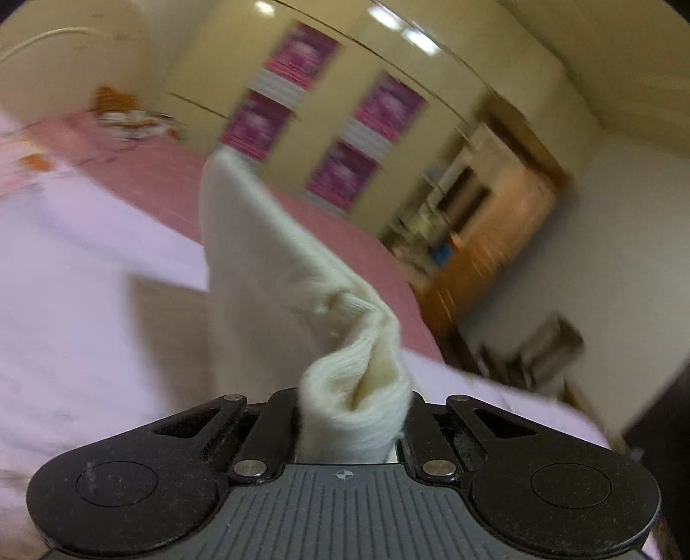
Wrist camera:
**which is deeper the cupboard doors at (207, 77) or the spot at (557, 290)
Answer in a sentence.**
The spot at (557, 290) is deeper.

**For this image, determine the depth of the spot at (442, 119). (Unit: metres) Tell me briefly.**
Roughly 2.11 m.

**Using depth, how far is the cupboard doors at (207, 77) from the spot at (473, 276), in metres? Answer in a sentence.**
I get 2.93 m.

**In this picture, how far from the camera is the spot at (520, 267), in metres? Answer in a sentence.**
I'd say 2.78 m.

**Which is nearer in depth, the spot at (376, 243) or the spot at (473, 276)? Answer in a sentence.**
The spot at (376, 243) is the nearer one.

